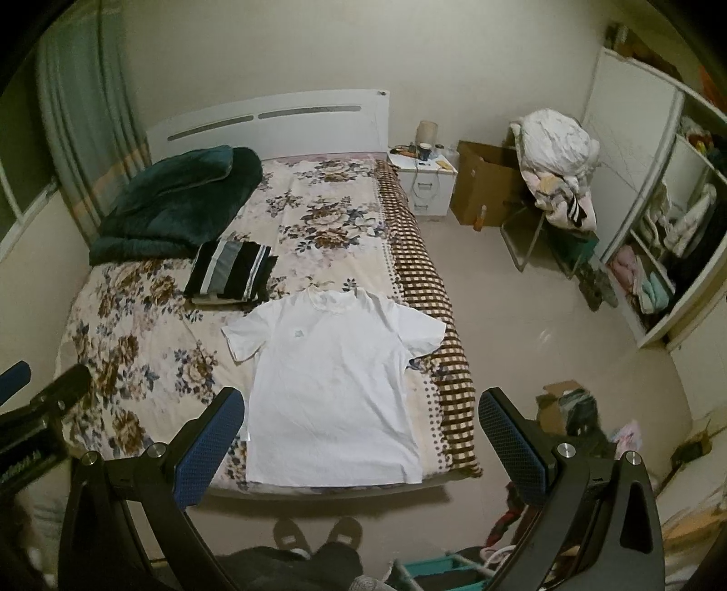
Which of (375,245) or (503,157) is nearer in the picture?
(375,245)

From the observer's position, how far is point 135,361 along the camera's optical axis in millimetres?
787

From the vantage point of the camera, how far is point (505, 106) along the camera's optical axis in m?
1.48

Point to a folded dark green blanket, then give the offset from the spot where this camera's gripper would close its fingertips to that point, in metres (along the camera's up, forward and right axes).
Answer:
[177,200], offset (0.579, 0.960, -0.889)

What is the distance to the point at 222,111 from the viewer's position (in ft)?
4.50

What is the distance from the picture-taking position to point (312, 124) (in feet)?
5.07

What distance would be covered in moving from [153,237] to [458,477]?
1586mm

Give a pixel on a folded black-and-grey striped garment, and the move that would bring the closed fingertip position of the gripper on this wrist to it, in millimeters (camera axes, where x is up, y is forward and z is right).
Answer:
(230, 275), offset (162, 772, -451)

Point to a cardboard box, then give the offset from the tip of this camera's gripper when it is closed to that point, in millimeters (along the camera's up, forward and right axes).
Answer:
(489, 189), offset (916, 1606, 929)

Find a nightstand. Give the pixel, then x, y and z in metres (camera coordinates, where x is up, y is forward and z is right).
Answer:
[425, 180], at (0.876, 1.696, 0.439)

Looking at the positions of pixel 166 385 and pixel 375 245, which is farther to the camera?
pixel 375 245

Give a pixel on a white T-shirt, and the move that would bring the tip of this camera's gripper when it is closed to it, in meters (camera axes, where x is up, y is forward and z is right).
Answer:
(334, 382), offset (-0.167, 0.666, -0.073)

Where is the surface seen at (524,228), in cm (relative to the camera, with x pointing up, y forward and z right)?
(70.3, 201.1, 138.6)

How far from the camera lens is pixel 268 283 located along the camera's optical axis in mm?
1009

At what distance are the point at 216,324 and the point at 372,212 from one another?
84.5 centimetres

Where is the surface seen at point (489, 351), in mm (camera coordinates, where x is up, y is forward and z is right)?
(-223, 1471, 735)

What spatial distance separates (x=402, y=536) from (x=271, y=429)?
81.2 cm

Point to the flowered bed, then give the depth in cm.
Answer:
[136,346], 82.2 cm

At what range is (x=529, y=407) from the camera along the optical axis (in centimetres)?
127.2

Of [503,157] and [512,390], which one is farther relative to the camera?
[503,157]

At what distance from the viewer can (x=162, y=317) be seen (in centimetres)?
90.1

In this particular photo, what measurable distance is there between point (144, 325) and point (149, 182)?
0.83m

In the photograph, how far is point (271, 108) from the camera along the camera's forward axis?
1424 millimetres
